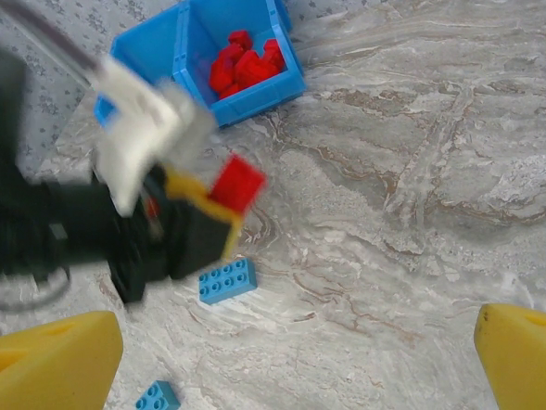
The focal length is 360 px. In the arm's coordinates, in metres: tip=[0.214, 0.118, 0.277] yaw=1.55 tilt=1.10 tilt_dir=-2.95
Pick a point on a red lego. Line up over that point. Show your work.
Red lego: pixel (235, 189)
Going straight down, the gripper lands at: (422, 402)
Offset right in the picture: about -0.102 m
Offset up in the picture: about 0.147 m
Picture right, in the arm's axes = (cos(yaw), sin(yaw)) = (cos(1.55), sin(1.55)) = (0.021, 1.000)
Picture up, in the arm's axes = (-sin(yaw), cos(yaw)) = (-1.000, 0.021)
Move = offset right * picture right + offset up * picture up = -0.102 * (0.021, 1.000) + 0.147 * (-1.000, 0.021) = (-0.149, -0.099) m
Goal = tip + move = (0.214, 0.118) + (-0.149, -0.099) = (0.065, 0.019) m
Length of the move = sqrt((-0.149)^2 + (-0.099)^2) = 0.179 m
Lined up already (within 0.02 m)? 0.179 >= 0.02, so no
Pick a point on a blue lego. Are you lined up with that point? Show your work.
Blue lego: pixel (225, 282)
Going straight down, the gripper lands at: (422, 402)
Offset right in the picture: about -0.184 m
Offset up in the picture: about 0.121 m
Picture right, in the arm's axes = (cos(yaw), sin(yaw)) = (cos(1.55), sin(1.55)) = (0.021, 1.000)
Picture up, in the arm's axes = (-sin(yaw), cos(yaw)) = (-1.000, 0.021)
Move = offset right * picture right + offset up * picture up = -0.184 * (0.021, 1.000) + 0.121 * (-1.000, 0.021) = (-0.125, -0.181) m
Goal = tip + move = (0.214, 0.118) + (-0.125, -0.181) = (0.089, -0.063) m
Length of the move = sqrt((-0.125)^2 + (-0.181)^2) = 0.220 m
Lined up (within 0.02 m)? 0.220 >= 0.02, so no
